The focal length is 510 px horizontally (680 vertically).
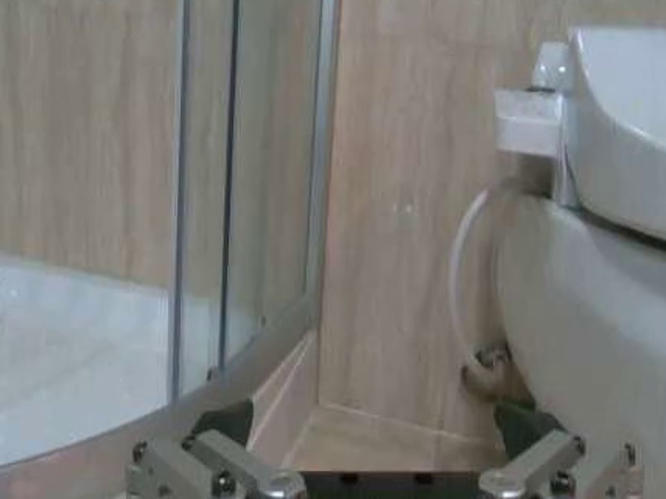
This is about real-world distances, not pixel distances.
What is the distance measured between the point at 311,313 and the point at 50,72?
0.741 m

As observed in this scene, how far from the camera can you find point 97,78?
3.813 ft

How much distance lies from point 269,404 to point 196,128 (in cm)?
37.9

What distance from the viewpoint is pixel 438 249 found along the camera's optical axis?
40.17 inches

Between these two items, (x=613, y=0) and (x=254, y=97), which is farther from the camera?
(x=613, y=0)

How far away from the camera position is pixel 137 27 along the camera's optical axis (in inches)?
44.33

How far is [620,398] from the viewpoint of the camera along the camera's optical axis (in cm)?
42.9

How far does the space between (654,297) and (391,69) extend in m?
0.696

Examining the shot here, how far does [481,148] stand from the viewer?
3.204ft

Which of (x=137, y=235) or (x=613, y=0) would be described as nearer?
(x=613, y=0)

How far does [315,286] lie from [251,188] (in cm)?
34.5

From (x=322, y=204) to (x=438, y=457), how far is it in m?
0.444

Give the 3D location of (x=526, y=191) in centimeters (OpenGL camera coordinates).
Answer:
(28.3, 6.3, -72.4)

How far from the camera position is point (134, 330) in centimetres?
109.0

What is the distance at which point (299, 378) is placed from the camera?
997 mm

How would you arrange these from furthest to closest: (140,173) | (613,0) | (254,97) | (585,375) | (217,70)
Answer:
(140,173), (613,0), (254,97), (217,70), (585,375)

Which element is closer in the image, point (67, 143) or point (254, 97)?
point (254, 97)

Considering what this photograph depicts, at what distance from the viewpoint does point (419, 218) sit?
3.359 feet

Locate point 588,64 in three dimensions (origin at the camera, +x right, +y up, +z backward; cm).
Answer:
(29.4, 15.9, -56.5)

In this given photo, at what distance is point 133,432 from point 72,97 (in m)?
0.820

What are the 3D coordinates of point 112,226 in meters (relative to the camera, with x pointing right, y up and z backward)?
(-0.507, 0.041, -1.193)

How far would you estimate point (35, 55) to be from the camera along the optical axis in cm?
119.1

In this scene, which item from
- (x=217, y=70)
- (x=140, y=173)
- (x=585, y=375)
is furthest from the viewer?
(x=140, y=173)
